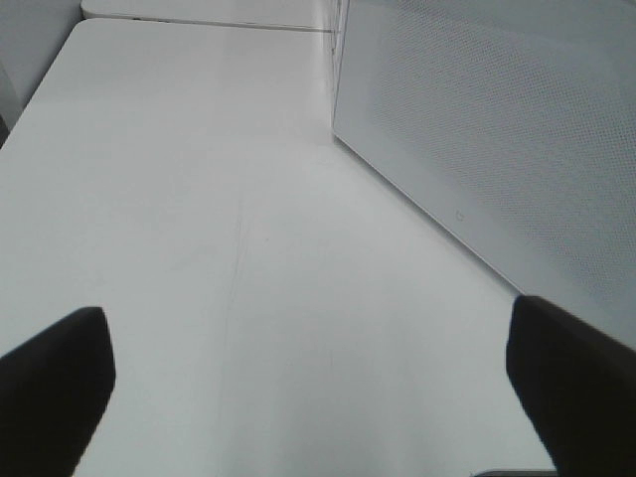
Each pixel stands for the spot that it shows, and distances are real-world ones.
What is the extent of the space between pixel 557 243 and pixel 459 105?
0.426 ft

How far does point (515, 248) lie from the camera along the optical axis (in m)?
0.410

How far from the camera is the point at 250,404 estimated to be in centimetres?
35.9

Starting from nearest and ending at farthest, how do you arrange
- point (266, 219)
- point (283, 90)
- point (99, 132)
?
point (266, 219) → point (99, 132) → point (283, 90)

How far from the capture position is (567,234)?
0.361 m

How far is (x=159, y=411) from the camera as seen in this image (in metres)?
0.353

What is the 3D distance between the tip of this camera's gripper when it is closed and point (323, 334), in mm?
286

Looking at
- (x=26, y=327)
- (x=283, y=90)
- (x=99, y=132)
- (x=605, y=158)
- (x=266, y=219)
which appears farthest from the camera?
(x=283, y=90)

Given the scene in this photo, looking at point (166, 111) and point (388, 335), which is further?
point (166, 111)

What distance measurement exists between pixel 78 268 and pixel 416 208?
1.052 feet

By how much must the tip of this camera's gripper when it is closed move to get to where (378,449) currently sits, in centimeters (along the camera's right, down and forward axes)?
(4.3, 13.0, 22.3)

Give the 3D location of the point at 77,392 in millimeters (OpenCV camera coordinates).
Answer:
(-50, 37, 104)

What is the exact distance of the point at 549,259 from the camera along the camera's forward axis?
15.18 inches

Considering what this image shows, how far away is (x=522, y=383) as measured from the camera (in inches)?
4.58

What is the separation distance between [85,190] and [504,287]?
1.339 feet

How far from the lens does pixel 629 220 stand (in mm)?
319

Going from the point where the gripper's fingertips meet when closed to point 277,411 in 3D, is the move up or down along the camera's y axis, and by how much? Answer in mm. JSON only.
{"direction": "down", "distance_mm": 109}

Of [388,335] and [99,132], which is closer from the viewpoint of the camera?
[388,335]

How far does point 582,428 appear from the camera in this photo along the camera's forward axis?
9.4cm

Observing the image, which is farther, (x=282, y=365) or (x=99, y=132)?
(x=99, y=132)

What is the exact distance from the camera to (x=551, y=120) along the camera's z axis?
0.335m

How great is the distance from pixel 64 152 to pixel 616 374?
21.57 inches

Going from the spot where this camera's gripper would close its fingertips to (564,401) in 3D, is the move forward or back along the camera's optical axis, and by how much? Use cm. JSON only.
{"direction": "back", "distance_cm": 2.1}

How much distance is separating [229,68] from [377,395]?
45.5 cm

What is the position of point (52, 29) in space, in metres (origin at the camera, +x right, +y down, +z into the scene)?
(-0.337, -0.240, 0.633)

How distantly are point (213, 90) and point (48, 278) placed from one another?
298 millimetres

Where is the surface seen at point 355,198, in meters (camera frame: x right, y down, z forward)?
(0.040, -0.019, 0.502)
